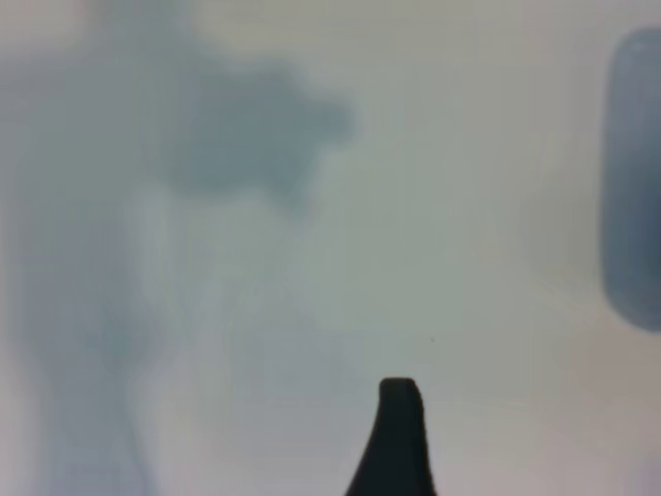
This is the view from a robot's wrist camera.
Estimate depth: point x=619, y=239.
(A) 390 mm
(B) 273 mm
A
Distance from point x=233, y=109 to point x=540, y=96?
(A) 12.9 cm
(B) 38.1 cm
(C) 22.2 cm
C
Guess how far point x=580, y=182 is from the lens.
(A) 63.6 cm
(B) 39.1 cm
B
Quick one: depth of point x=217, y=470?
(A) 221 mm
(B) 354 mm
B
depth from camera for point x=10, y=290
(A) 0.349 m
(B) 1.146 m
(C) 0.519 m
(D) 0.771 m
A
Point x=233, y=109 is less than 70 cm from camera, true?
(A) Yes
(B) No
A
